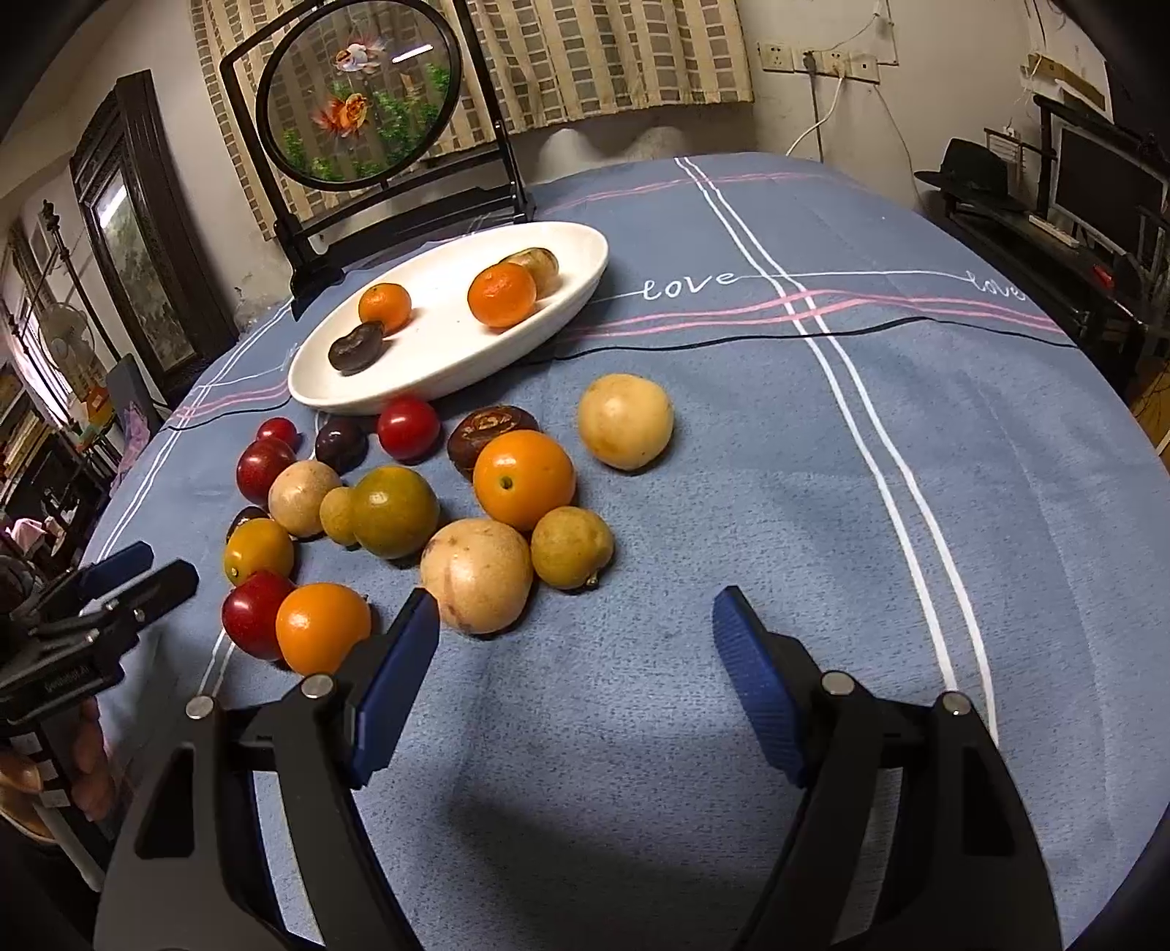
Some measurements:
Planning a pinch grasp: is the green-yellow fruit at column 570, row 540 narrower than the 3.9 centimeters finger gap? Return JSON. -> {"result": true}
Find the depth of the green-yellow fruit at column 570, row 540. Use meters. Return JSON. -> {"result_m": 0.143}
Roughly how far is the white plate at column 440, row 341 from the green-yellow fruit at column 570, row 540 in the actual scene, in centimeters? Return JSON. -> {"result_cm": 21.6}
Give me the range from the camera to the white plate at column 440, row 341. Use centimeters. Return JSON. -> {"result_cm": 29.8}
